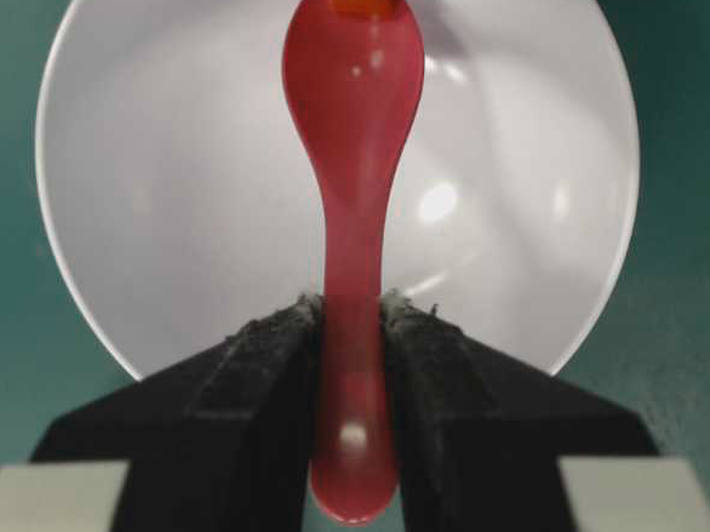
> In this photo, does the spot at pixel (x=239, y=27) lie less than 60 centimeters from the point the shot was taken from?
Yes
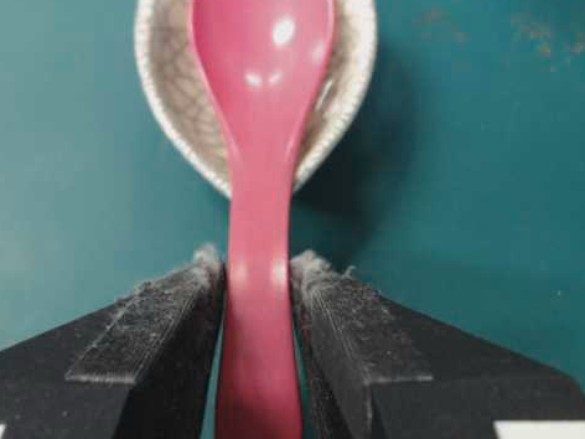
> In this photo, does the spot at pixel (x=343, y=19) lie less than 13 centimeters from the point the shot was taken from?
No
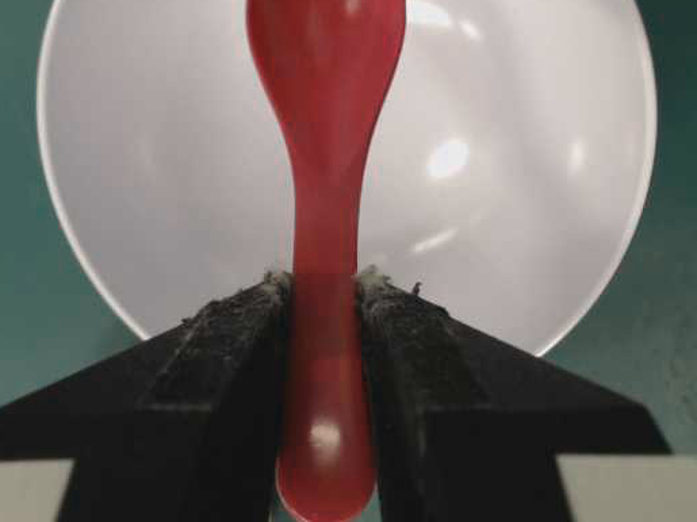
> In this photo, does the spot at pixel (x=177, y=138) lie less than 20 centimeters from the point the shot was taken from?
No
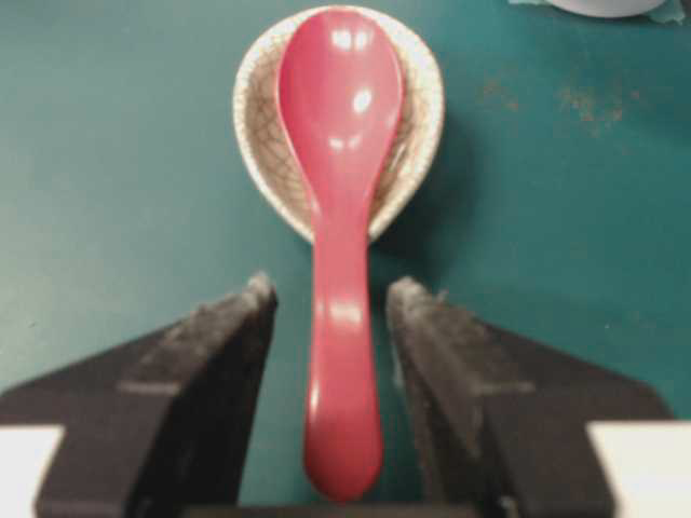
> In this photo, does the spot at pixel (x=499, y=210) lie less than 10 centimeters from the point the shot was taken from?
No
